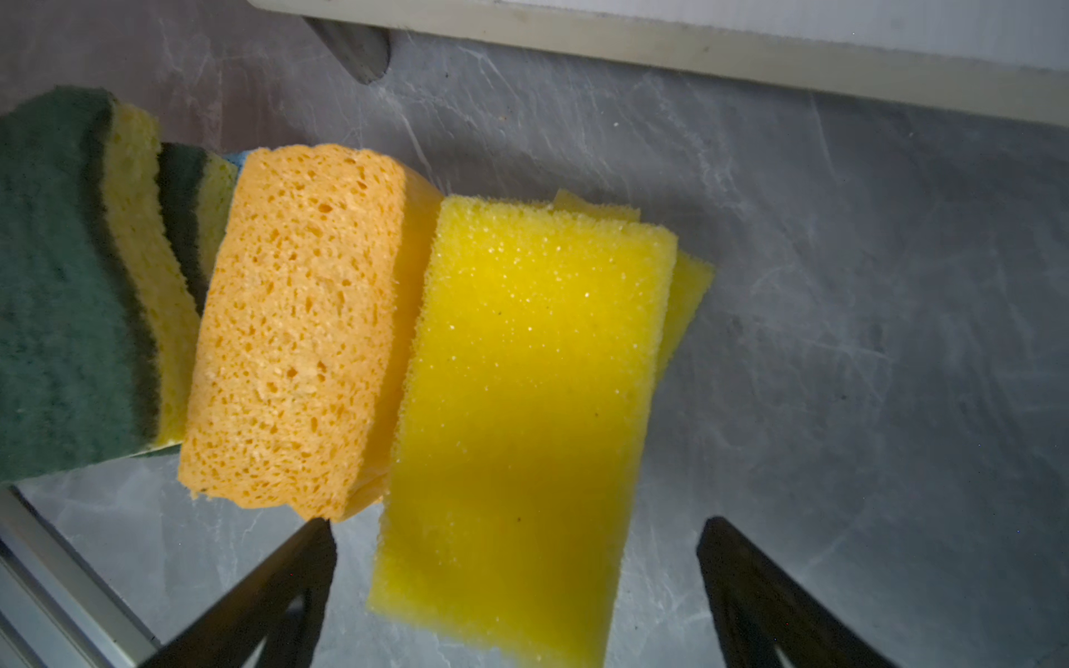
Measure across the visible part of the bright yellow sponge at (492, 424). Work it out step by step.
True size ≈ 6.6 cm
Opposite edges: (401, 408), (641, 452)
Size in pixels = √((641 − 401)² + (452 − 408)²) = 244 px
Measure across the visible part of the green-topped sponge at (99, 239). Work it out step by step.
True size ≈ 10.9 cm
Opposite edges: (99, 89), (99, 460)
Size in pixels = 460 − 89 = 371 px
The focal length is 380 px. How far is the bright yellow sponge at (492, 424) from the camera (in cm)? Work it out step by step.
Depth = focal length × true size ÷ size in pixels = 380 × 6.6 ÷ 244 = 10.3 cm
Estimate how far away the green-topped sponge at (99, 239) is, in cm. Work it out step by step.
Depth = focal length × true size ÷ size in pixels = 380 × 10.9 ÷ 371 = 11.2 cm
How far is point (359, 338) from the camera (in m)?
0.12
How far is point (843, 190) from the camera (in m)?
0.15
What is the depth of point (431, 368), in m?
0.11
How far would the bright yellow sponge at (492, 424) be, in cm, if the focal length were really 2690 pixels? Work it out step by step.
Depth = focal length × true size ÷ size in pixels = 2690 × 6.6 ÷ 244 = 72.8 cm
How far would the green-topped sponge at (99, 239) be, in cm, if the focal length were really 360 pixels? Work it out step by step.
Depth = focal length × true size ÷ size in pixels = 360 × 10.9 ÷ 371 = 10.6 cm
